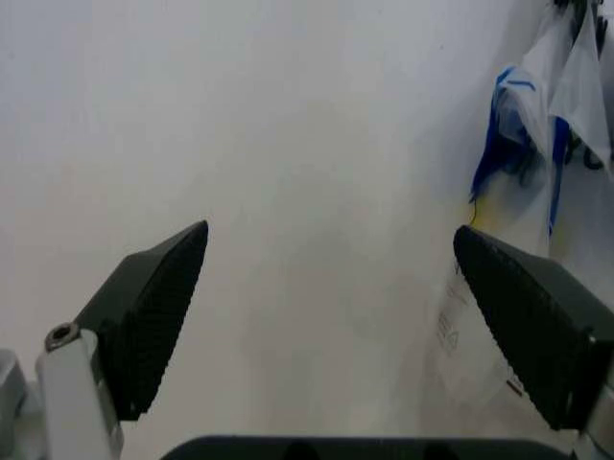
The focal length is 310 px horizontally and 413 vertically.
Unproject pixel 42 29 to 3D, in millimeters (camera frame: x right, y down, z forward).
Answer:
(-324, -191, 384)

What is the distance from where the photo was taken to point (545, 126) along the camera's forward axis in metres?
0.326

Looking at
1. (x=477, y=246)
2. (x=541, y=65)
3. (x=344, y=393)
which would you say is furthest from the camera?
(x=344, y=393)

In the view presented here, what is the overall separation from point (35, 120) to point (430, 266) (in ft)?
1.873

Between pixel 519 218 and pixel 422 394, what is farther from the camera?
pixel 422 394

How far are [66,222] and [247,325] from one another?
0.916 feet

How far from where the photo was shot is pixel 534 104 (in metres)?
0.323

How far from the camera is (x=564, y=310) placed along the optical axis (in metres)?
0.076

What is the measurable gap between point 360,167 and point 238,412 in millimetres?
358

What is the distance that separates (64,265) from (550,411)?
55.3 centimetres

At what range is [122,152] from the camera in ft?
1.377

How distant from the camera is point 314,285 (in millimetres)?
474

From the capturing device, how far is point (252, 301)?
475 millimetres

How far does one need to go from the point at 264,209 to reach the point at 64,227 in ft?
0.928

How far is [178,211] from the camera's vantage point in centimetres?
44.0

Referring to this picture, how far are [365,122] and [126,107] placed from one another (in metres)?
0.319

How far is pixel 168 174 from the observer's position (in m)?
0.429

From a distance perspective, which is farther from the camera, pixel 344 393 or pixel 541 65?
pixel 344 393

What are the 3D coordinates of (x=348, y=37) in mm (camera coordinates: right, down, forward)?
(58, -192, 404)

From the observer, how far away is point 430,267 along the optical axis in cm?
47.7

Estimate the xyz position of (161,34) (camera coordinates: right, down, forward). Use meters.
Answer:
(-0.180, -0.190, 0.391)

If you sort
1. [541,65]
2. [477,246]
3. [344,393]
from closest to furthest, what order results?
[477,246]
[541,65]
[344,393]
